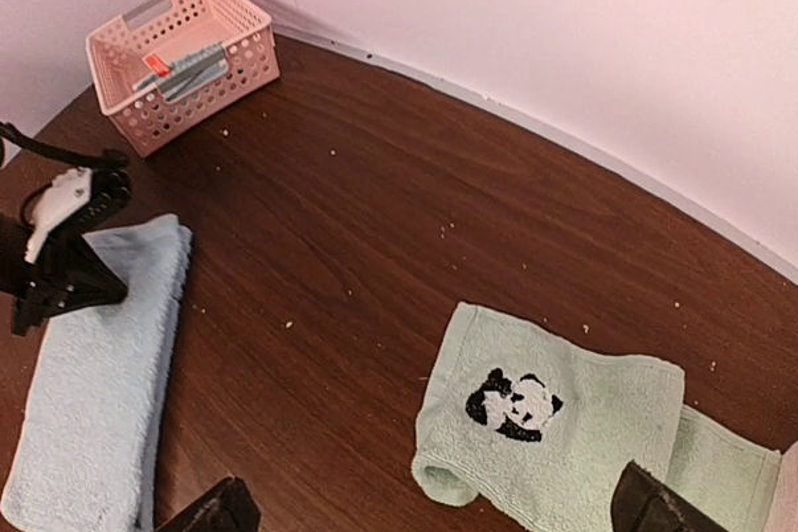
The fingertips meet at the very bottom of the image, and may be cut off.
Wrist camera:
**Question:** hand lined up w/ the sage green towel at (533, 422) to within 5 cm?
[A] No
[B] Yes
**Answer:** [A] No

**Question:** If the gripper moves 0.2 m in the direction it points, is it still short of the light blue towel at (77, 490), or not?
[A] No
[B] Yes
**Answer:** [A] No

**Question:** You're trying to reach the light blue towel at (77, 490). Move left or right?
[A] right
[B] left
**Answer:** [B] left

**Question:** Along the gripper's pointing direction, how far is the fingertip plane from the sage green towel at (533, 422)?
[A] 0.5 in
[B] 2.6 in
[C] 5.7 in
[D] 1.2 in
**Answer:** [C] 5.7 in

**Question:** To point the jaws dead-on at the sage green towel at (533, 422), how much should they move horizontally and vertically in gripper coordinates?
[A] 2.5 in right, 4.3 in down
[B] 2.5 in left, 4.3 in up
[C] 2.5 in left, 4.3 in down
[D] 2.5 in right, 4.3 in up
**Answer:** [A] 2.5 in right, 4.3 in down

